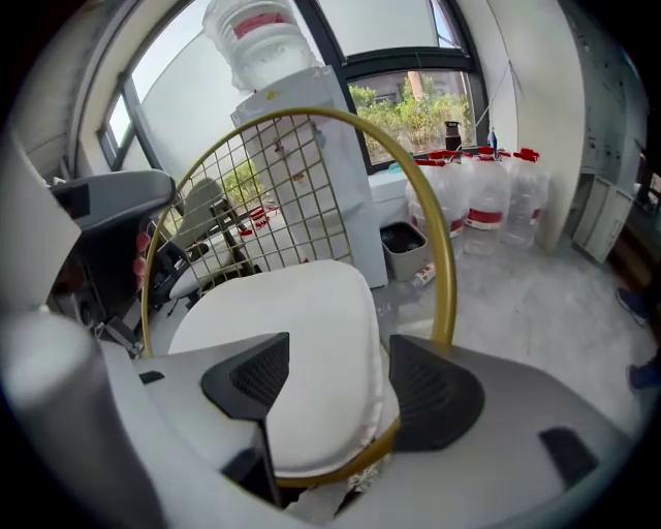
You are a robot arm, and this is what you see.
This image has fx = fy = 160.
How far back from the lens is point <368, 172>?
Answer:
928 mm.
Which has the larger distance to the camera, point <403, 267> or point <245, 133>?
Answer:
Point <403, 267>.
Estimate how far from the lens point <199, 199> is.
Answer:
682 mm.
